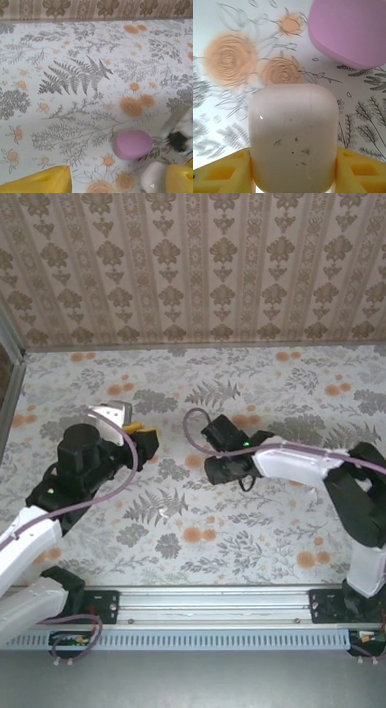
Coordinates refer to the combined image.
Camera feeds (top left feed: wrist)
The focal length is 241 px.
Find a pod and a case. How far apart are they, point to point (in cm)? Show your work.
Pod: at (132, 144), depth ≈ 35.6 cm
Case: at (152, 177), depth ≈ 29.7 cm
Offset in the image plane ≈ 3.4 cm
Depth offset = 35.6 - 29.7 = 5.9 cm
Distance = sqrt(offset in the image plane^2 + depth offset^2) = sqrt(3.4^2 + 5.9^2) = 6.8 cm
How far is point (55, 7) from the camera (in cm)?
57.5
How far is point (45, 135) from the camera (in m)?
0.352
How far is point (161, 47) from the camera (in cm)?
61.5
